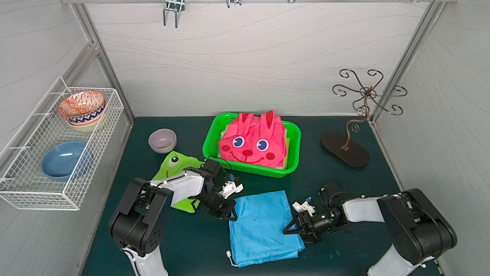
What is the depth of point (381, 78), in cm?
90.6
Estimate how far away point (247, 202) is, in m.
0.929
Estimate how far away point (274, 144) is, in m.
1.039
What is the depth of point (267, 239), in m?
0.845
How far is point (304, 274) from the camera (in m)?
0.806
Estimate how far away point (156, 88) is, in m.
1.129
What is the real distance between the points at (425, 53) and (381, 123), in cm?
38.7
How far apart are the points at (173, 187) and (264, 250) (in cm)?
41.8
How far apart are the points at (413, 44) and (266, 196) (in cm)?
78.9
